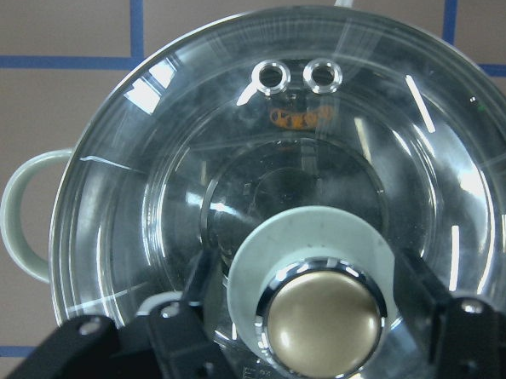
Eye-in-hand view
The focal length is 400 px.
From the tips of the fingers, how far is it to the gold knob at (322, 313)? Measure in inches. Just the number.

1.2

